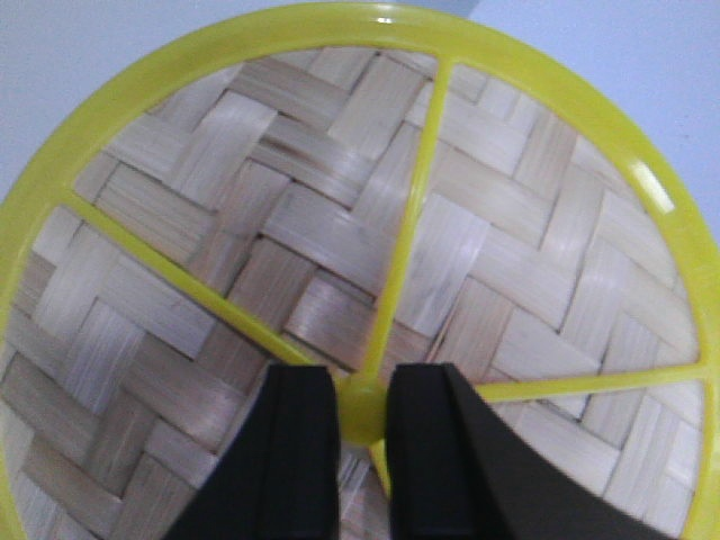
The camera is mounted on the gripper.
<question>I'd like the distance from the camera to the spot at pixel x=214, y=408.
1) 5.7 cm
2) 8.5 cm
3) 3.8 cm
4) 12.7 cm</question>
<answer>4)</answer>
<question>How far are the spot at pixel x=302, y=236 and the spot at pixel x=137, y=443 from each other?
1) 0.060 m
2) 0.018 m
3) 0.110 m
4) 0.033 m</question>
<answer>1)</answer>
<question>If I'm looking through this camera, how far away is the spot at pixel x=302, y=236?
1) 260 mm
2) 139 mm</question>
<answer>2)</answer>
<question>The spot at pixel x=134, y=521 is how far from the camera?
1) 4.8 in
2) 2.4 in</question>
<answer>1)</answer>
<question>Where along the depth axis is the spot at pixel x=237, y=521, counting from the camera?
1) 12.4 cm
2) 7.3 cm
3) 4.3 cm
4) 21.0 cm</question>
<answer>2)</answer>
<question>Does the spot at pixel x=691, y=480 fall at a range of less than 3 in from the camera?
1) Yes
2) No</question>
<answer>2)</answer>
